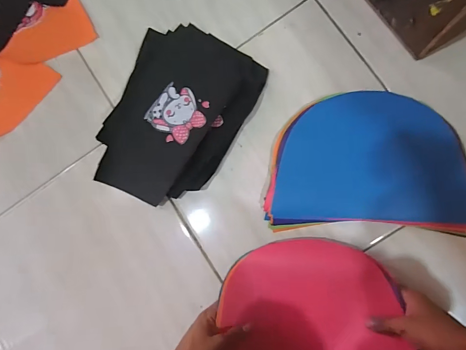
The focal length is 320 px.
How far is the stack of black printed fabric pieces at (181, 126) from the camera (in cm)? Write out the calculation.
Opposite edges: (216, 38), (139, 199)
True span ≈ 30.1 cm
Span in the image = √((216 - 139)² + (199 - 38)²) = 178 px
Depth = focal length · true span / span in the image = 320 · 30.1 / 178 = 54.1 cm
